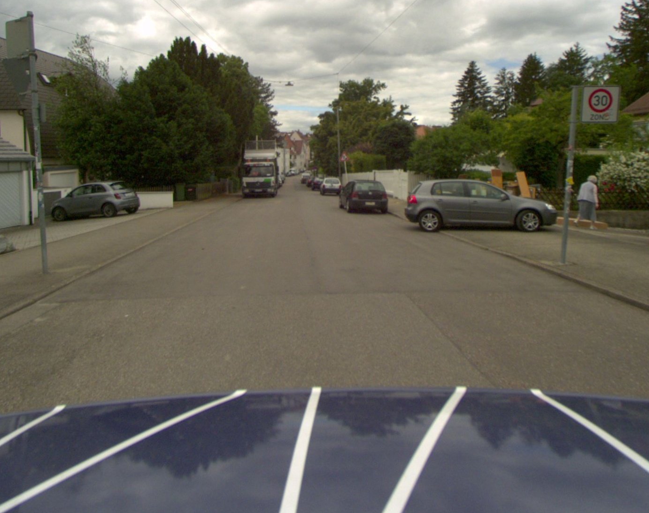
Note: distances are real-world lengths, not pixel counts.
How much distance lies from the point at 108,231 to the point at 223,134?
13.3 m

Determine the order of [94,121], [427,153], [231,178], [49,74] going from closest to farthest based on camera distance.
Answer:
[427,153]
[94,121]
[49,74]
[231,178]

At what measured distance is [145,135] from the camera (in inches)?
871

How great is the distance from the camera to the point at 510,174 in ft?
69.3

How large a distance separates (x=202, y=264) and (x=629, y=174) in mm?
14681

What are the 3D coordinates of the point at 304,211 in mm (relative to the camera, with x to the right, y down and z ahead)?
(-938, -2104, 19369)

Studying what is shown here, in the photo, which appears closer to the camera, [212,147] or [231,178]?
[212,147]

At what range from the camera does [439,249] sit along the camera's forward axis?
9.63 m

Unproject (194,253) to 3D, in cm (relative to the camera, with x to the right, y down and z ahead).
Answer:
(-286, -9, 946)

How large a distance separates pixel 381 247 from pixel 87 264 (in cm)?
600

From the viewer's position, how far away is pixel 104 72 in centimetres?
2224

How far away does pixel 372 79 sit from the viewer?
57440mm

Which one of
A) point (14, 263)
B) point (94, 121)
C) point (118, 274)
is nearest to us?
point (118, 274)

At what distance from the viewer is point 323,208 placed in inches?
808

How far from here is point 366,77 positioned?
5903 cm

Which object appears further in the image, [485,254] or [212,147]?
[212,147]

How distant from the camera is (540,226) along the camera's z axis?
11.6 metres

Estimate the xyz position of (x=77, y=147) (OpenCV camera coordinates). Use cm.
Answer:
(-1353, -590, 2247)

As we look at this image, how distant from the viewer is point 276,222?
15.0 m

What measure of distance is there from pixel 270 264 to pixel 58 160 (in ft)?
77.5

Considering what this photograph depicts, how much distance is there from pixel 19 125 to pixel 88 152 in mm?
4588

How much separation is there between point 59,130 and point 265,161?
13.8m

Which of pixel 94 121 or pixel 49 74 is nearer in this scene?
pixel 94 121
